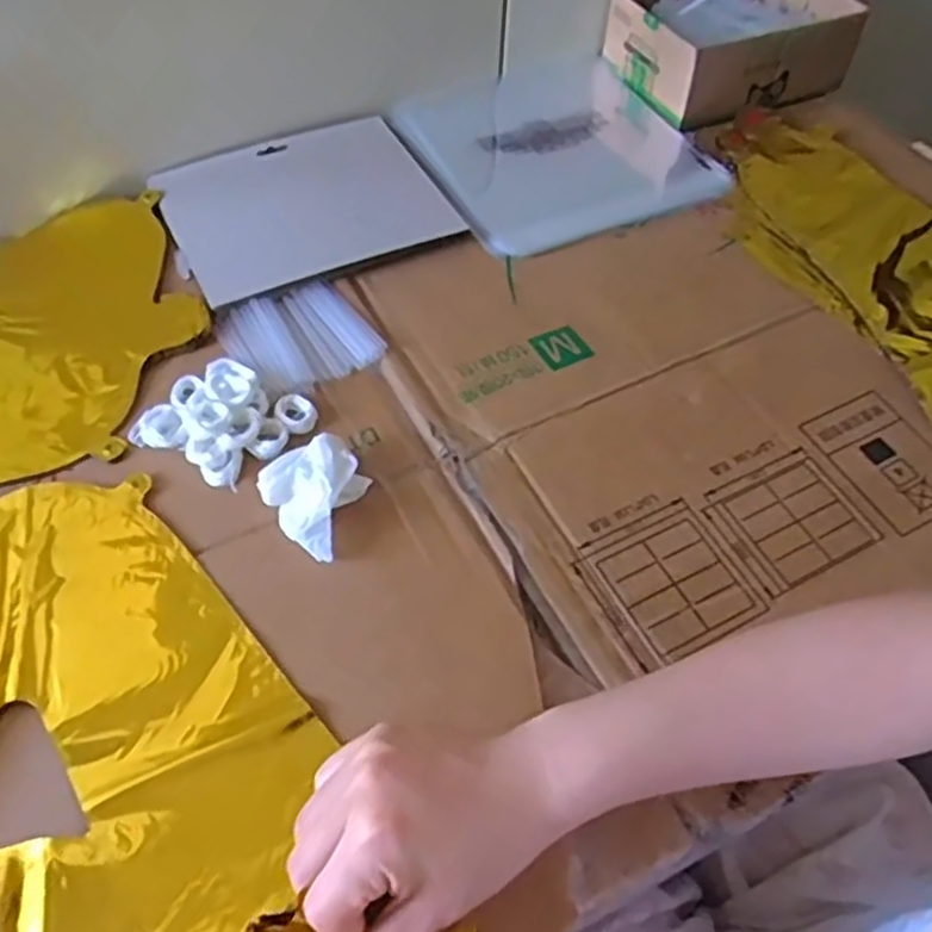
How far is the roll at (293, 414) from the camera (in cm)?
51.2
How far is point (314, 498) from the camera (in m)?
0.454
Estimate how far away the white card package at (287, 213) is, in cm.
62.6
